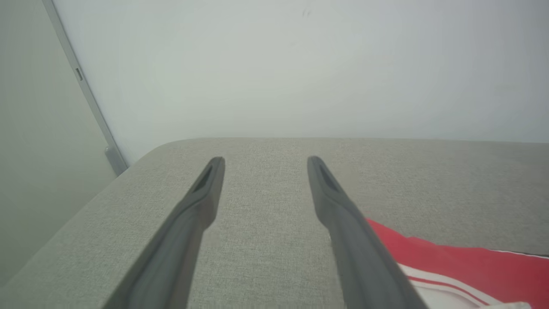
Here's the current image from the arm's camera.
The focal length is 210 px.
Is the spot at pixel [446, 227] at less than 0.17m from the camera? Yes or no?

No

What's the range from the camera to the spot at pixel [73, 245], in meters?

It's roughly 0.270m from the lens.

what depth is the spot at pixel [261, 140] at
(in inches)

Close to 19.2in.

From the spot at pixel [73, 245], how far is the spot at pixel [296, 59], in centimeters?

Just about 57.8cm.

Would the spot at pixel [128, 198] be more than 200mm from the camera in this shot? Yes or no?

Yes

